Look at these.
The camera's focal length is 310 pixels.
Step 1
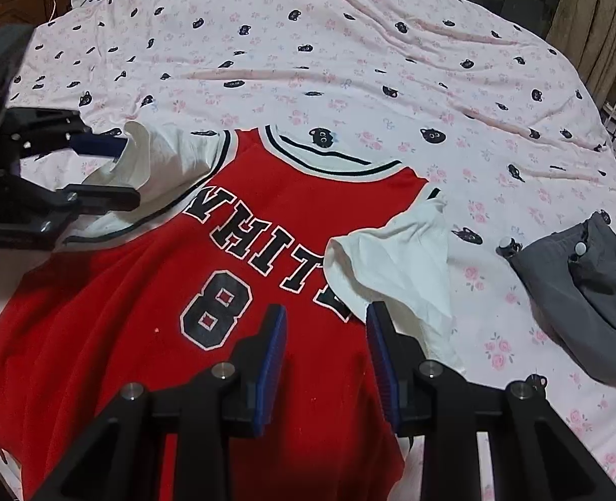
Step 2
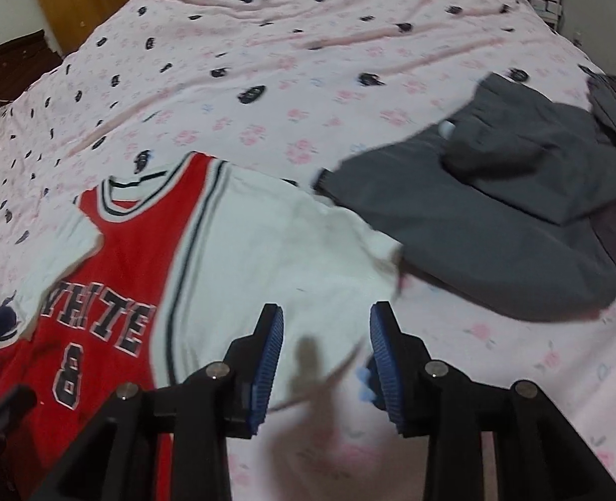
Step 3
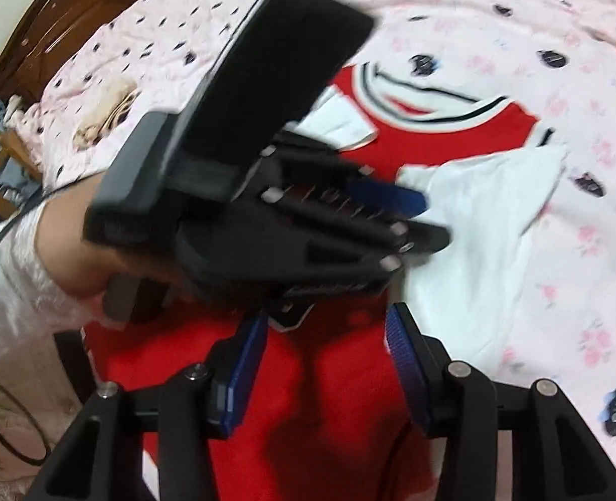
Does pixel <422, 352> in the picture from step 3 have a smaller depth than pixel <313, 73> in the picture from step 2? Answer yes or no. yes
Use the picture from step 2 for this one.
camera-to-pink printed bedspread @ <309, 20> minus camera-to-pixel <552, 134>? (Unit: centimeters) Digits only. 31.3
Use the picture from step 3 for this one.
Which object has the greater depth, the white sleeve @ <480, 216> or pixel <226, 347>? white sleeve @ <480, 216>
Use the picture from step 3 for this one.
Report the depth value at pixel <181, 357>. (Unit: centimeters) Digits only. 20.6
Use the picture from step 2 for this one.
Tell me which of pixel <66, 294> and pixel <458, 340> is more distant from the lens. pixel <66, 294>
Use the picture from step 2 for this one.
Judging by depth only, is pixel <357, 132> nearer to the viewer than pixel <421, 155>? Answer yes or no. no
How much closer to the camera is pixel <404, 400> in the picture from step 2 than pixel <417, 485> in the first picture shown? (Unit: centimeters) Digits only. 5.8
